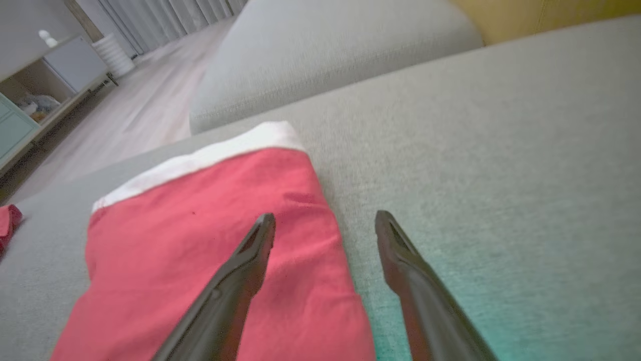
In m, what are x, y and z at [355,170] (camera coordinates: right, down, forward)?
(0.024, -0.021, 0.170)

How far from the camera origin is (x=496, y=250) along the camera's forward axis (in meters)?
0.114

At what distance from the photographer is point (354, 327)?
97 mm

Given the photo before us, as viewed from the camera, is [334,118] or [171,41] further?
[171,41]

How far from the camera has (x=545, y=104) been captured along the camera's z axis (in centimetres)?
16.3

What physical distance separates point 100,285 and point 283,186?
0.111 m

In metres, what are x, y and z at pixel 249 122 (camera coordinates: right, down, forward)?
(-0.081, -0.090, 0.280)

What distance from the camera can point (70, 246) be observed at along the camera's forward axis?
0.715 feet

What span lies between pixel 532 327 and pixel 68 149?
7.801 ft

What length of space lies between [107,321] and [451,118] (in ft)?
0.784

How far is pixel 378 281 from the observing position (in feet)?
0.394

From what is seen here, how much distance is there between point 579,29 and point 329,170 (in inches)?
11.98

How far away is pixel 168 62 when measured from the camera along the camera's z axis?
7.390ft

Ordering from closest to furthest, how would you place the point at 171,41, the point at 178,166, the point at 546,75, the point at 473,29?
the point at 178,166 < the point at 546,75 < the point at 473,29 < the point at 171,41

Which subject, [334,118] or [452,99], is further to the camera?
[334,118]

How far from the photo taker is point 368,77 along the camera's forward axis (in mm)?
401

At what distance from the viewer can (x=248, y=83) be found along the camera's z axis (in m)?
0.435

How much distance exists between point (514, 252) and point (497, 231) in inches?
0.47

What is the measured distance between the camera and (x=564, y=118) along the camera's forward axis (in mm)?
151

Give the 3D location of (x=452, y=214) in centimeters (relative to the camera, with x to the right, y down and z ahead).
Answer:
(7.0, 0.7, 13.1)

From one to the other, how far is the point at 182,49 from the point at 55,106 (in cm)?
120.1

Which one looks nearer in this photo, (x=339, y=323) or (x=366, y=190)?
(x=339, y=323)

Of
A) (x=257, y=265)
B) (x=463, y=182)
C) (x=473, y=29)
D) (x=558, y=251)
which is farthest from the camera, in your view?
(x=473, y=29)
